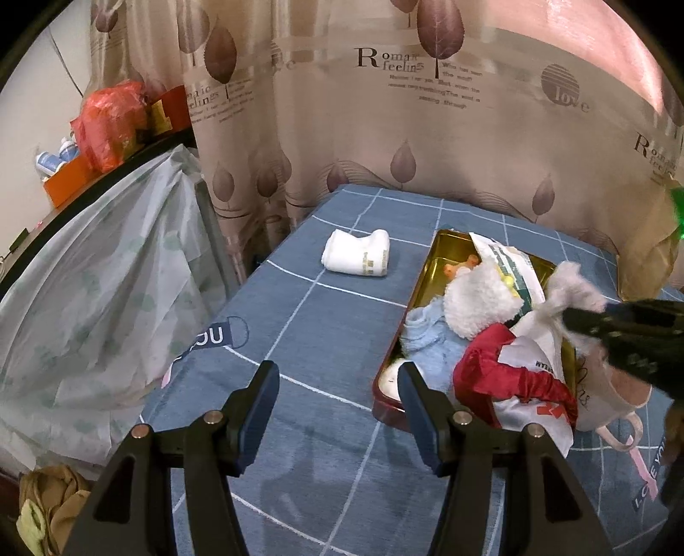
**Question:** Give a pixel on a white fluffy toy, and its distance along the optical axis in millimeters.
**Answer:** 479,304, 188 mm

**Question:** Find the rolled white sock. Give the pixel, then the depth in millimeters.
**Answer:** 357,257, 316 mm

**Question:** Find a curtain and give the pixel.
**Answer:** 385,107

